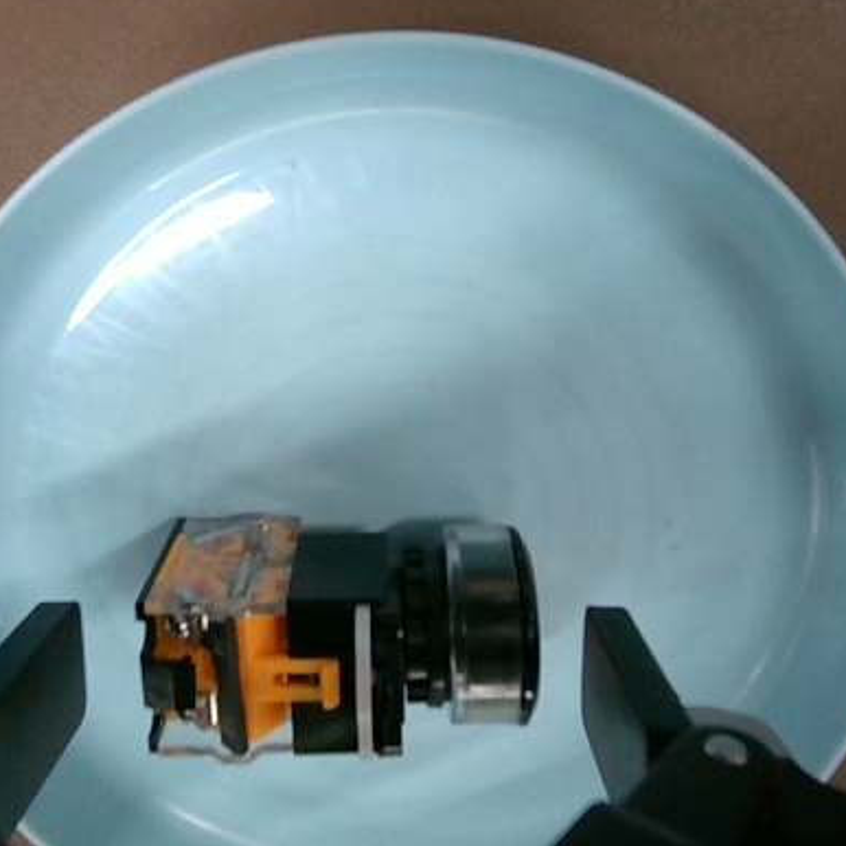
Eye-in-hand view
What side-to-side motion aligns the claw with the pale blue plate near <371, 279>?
0.8 centimetres right
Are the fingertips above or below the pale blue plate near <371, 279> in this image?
below
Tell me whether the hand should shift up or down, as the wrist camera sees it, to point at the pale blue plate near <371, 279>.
up
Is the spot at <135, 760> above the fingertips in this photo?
no
